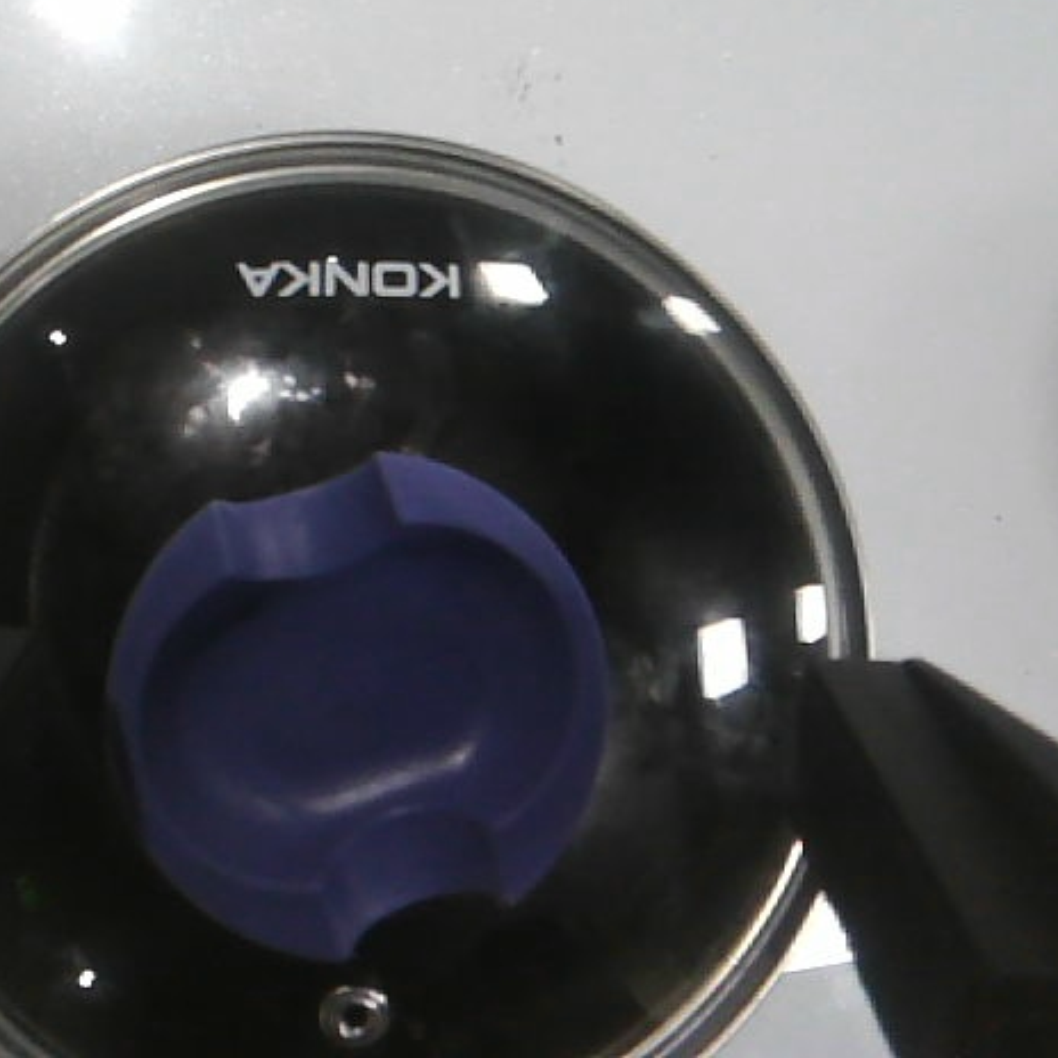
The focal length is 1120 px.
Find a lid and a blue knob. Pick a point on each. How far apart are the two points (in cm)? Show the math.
Lid: pixel (267, 315), depth ≈ 17.8 cm
Blue knob: pixel (359, 682), depth ≈ 13.9 cm
Gap across the image ≈ 5.3 cm
Depth gap = 17.8 - 13.9 = 3.9 cm
Total distance = √(gap across the image² + depth gap²) = √(5.3² + 3.9²) = 6.6 cm
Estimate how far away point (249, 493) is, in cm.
17.2
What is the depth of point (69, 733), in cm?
17.1
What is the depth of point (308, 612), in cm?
13.9
